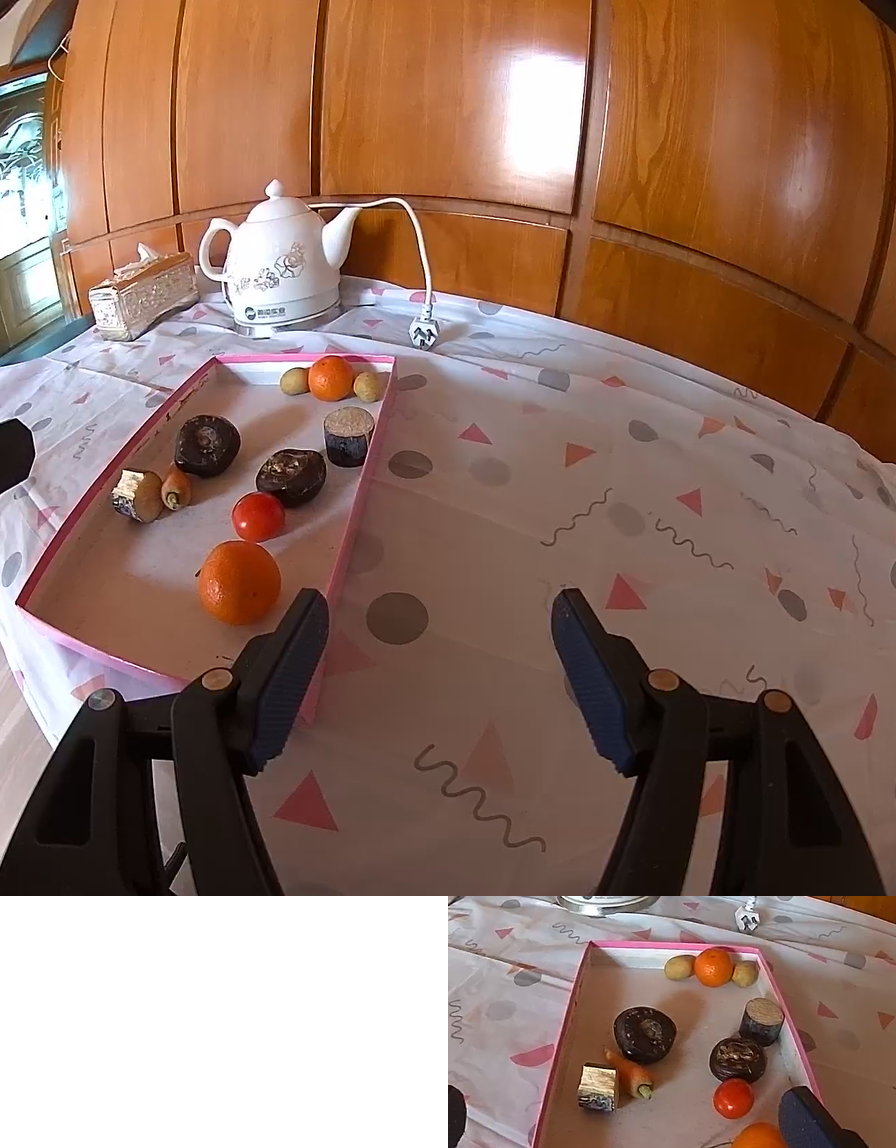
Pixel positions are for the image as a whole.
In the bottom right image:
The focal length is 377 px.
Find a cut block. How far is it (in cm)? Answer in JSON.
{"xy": [599, 1088], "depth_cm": 24.1}
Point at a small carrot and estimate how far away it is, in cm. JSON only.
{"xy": [633, 1075], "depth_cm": 25.8}
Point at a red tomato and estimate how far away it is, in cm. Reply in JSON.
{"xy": [733, 1097], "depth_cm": 24.2}
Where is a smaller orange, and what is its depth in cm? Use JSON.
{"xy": [714, 967], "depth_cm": 36.3}
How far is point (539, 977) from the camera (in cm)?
39.9
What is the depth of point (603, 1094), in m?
0.24
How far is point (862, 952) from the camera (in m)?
0.45
